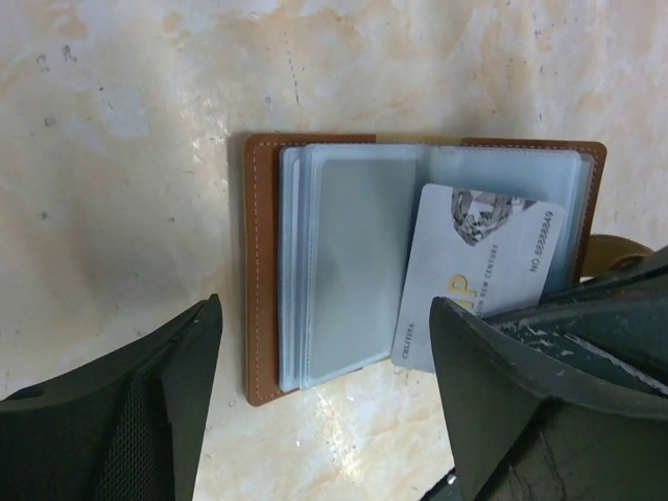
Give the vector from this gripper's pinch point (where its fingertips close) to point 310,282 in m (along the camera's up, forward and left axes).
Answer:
(0.008, 0.018, 0.006)

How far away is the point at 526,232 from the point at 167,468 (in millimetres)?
148

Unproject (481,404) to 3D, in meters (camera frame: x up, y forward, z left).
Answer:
(-0.034, 0.099, -0.032)

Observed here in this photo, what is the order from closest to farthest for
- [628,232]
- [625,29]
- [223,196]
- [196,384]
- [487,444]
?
[487,444]
[196,384]
[223,196]
[625,29]
[628,232]

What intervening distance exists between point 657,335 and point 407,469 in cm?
14.6

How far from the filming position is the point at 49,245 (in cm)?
12.8

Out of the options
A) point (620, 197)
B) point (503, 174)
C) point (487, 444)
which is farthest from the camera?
point (620, 197)

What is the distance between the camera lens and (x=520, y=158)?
0.178 meters

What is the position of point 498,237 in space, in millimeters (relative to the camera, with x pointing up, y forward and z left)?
(5, 182, -66)

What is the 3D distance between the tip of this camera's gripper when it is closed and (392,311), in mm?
57

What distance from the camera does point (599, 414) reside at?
5.7 centimetres

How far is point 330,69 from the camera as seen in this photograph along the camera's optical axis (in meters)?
0.166

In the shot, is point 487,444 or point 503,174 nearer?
point 487,444

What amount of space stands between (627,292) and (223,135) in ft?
0.512

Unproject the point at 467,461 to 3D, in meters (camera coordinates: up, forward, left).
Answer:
(-0.051, 0.110, -0.032)

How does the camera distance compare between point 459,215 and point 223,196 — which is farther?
point 459,215

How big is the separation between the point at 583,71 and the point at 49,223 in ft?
0.901

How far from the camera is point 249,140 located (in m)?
0.151

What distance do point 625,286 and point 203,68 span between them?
0.171 meters

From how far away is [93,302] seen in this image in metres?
0.138

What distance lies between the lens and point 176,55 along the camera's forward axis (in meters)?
0.136

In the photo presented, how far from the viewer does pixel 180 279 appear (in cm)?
15.2

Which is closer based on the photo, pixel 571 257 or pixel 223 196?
pixel 223 196

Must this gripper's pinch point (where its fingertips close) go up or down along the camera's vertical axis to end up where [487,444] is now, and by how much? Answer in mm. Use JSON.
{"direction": "down", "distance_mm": 22}

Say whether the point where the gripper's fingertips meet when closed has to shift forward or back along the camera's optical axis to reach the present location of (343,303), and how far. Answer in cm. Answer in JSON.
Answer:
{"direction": "forward", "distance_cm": 3.0}

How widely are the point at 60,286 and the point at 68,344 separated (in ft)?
0.063

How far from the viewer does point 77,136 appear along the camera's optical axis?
0.413 feet
